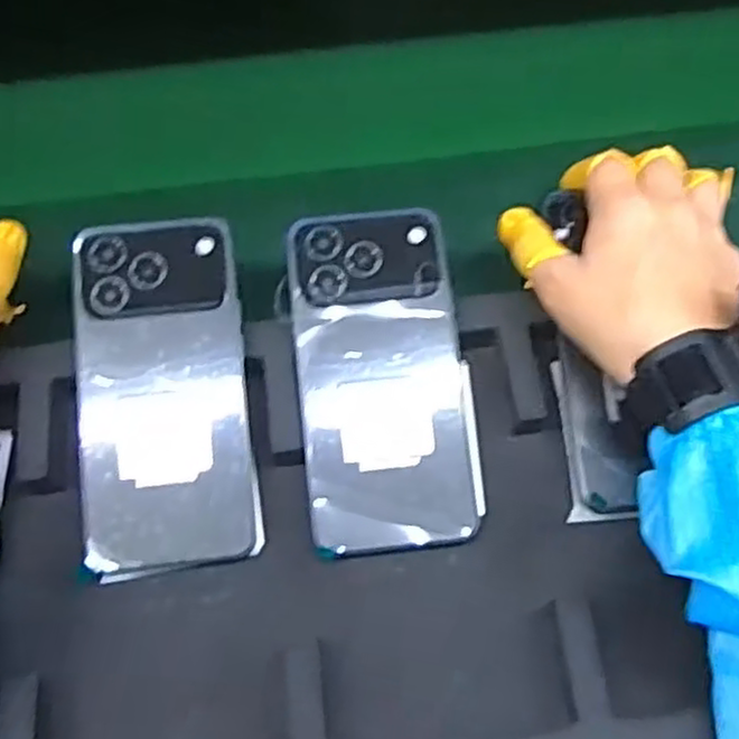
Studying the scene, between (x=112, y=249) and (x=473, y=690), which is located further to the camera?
(x=112, y=249)

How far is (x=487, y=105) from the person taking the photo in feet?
1.713

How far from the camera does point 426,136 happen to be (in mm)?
523

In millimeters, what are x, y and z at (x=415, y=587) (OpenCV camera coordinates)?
(21, 95, 346)

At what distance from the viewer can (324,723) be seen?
316 mm

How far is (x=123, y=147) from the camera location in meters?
0.514

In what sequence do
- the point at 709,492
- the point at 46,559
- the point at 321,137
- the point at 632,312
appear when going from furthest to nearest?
the point at 321,137 > the point at 46,559 > the point at 632,312 > the point at 709,492

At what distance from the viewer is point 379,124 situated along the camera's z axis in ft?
1.692

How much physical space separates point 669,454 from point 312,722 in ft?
0.591

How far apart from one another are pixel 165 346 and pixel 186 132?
192 mm

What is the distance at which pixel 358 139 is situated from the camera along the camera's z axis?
1.696ft

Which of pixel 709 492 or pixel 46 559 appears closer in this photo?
pixel 709 492

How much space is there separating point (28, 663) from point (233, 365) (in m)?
0.157

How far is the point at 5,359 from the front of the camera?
0.379 m

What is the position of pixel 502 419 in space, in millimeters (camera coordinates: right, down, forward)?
(66, 25, 395)

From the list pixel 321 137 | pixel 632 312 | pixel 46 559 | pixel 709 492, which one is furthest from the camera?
pixel 321 137

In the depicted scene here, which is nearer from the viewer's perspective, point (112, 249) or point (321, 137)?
point (112, 249)

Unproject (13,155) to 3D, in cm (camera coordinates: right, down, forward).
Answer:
(-22.3, -13.5, 50.9)

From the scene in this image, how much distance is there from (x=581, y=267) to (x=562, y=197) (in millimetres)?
62

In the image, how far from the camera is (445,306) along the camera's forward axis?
0.383 metres

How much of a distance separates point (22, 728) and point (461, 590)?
0.186m

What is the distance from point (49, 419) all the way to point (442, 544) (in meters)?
0.191

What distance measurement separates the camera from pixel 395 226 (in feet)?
1.278
